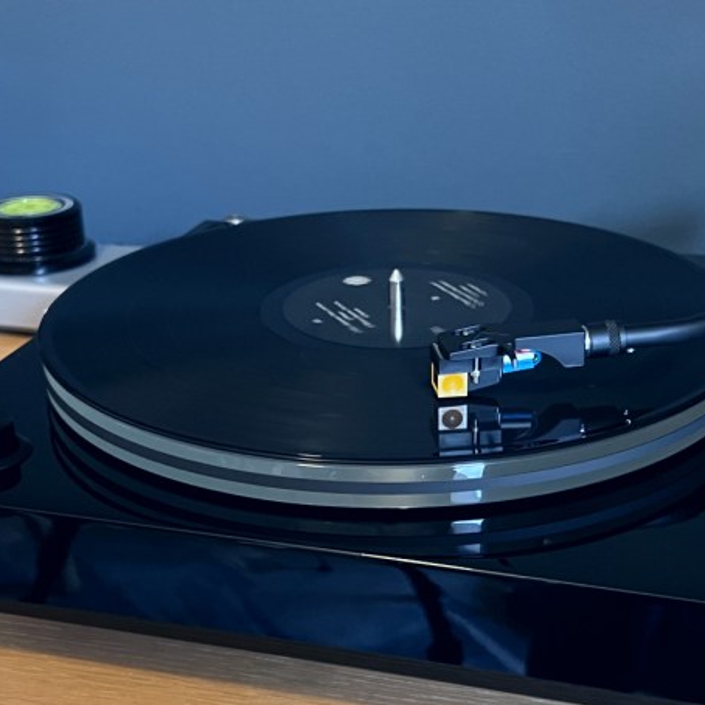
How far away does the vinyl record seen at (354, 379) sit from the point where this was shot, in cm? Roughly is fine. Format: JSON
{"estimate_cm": 72}
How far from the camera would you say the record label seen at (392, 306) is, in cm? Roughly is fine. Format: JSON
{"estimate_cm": 76}
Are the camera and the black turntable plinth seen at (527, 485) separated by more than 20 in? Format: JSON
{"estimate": true}
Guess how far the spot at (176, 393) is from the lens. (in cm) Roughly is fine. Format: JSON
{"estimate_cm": 71}
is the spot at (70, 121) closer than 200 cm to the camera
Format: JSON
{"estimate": true}
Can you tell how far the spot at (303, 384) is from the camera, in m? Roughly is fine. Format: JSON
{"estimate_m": 0.71}
